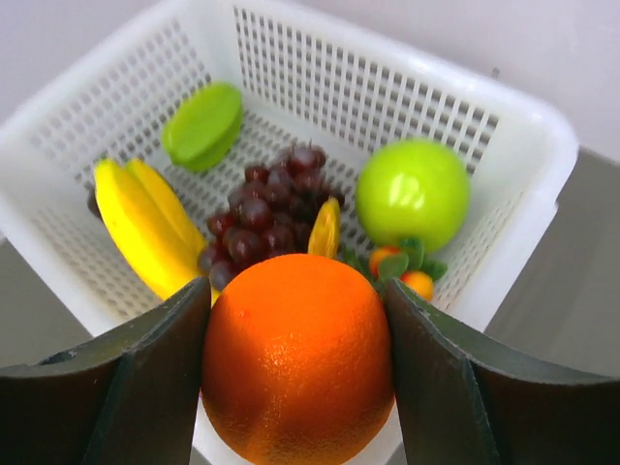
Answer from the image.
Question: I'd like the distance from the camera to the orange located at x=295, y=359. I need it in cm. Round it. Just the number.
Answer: 10

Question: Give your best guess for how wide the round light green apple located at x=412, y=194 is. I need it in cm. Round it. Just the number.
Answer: 8

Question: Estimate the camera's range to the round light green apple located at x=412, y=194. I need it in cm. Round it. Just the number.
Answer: 24

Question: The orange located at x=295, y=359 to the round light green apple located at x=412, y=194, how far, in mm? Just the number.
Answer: 168

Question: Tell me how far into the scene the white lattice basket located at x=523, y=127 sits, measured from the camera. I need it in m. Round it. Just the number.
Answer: 0.23

